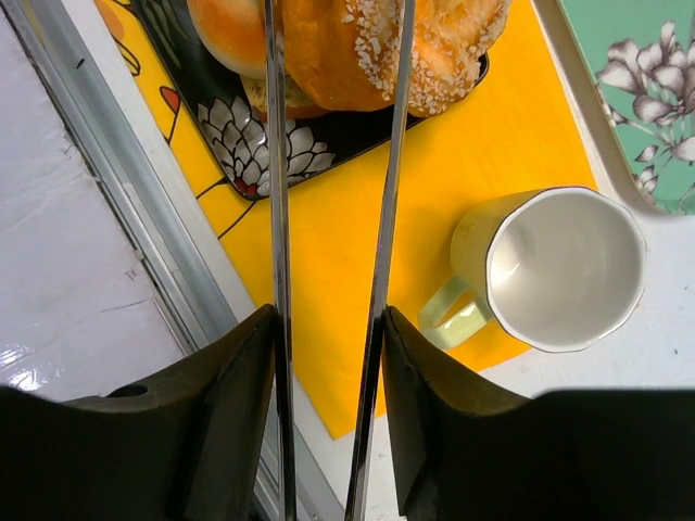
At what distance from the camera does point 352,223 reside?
1.035 feet

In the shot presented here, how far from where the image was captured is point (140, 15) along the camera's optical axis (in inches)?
11.02

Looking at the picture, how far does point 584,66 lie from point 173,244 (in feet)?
1.076

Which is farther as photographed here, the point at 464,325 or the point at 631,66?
the point at 631,66

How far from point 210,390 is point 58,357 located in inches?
12.84

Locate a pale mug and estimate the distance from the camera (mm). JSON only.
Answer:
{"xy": [565, 266], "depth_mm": 256}

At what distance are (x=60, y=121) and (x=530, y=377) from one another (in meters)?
0.405

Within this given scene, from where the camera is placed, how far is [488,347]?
0.329 m

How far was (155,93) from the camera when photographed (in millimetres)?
303

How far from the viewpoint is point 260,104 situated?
27.7 centimetres

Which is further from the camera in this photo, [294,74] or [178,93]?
[178,93]

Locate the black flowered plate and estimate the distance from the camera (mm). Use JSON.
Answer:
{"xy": [251, 152], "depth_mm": 299}

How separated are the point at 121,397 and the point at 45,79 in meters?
0.340

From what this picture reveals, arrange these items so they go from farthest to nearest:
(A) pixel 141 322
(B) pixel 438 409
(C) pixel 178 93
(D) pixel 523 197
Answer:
1. (A) pixel 141 322
2. (C) pixel 178 93
3. (D) pixel 523 197
4. (B) pixel 438 409

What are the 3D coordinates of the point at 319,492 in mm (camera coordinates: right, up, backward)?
(-23, -187, -350)

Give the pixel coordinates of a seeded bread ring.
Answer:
[434,43]

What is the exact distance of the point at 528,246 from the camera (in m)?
0.304

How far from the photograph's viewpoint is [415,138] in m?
0.304

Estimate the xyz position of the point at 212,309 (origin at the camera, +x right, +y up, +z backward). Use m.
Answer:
(-0.106, -0.034, -0.332)

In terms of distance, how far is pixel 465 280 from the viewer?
257 mm

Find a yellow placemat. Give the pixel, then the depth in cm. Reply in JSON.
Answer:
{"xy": [358, 206], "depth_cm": 31.3}
